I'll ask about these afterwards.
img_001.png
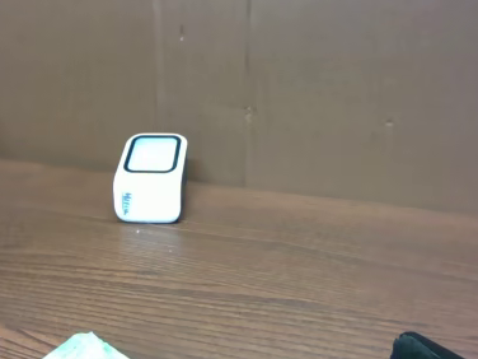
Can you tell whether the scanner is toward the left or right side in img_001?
left
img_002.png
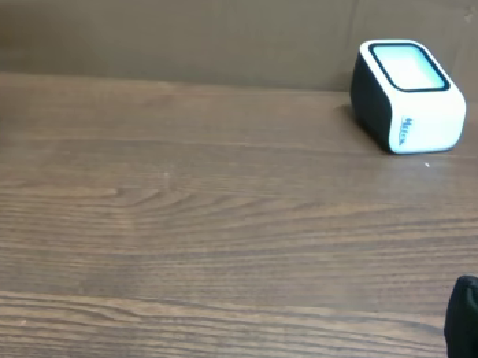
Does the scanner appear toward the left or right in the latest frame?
right
